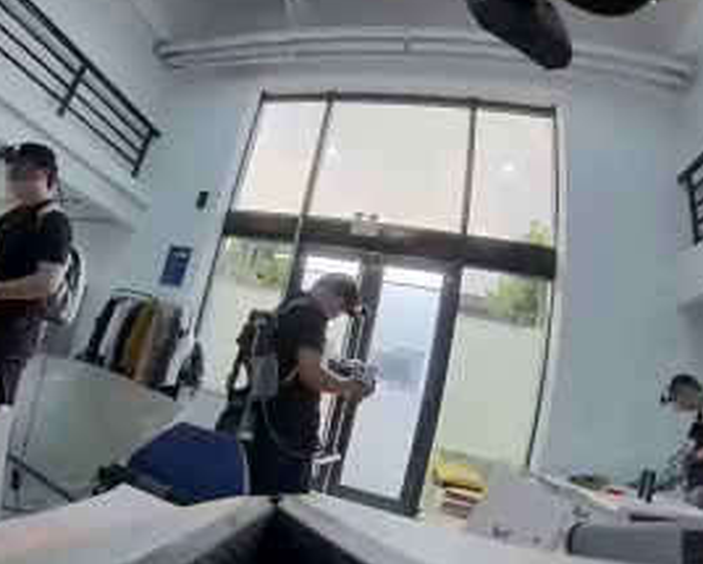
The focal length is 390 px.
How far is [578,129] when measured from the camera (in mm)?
4002

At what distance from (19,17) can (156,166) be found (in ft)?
7.62

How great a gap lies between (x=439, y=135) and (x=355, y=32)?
145.8 cm

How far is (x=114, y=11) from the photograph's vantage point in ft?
11.76

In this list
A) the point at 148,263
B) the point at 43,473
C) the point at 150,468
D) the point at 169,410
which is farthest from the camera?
the point at 148,263

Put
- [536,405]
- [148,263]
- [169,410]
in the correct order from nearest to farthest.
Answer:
[169,410], [536,405], [148,263]

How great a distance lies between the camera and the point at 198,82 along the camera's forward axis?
15.818 feet

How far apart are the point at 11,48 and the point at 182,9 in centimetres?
270.5

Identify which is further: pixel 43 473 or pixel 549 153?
pixel 549 153

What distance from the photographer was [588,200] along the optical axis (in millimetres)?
3762

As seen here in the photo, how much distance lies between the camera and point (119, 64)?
3.83 m

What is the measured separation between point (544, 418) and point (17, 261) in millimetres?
3919

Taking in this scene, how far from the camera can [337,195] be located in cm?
437.4

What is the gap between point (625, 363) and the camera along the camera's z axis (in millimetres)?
3290

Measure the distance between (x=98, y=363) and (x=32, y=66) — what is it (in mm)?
2943

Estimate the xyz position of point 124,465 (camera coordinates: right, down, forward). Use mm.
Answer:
(-769, 642, 1142)

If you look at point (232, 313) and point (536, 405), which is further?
point (232, 313)

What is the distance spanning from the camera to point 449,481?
10.304ft

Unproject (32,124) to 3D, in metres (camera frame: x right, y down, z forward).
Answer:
(-2.656, -1.422, 2.618)

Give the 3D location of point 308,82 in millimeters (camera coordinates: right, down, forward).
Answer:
(-469, -2463, 4622)

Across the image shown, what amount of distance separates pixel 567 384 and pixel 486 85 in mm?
3213

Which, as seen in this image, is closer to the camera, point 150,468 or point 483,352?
point 150,468

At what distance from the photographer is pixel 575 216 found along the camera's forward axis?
12.266 ft
